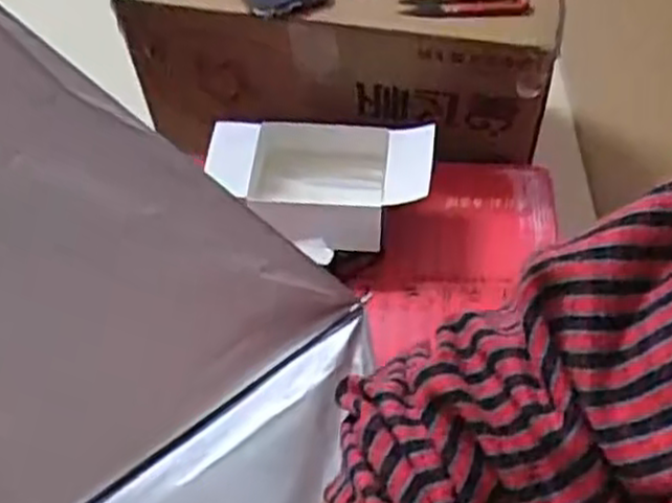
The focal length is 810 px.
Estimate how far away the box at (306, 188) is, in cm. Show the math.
Edge pixels: (205, 171), (431, 175)
Physical size ≈ 21.9 cm
Size in pixels = √((431 - 205)² + (175 - 171)²) = 226 px
Distance from the camera = focal length × physical size / size in pixels = 810 × 21.9 / 226 = 78.5 cm
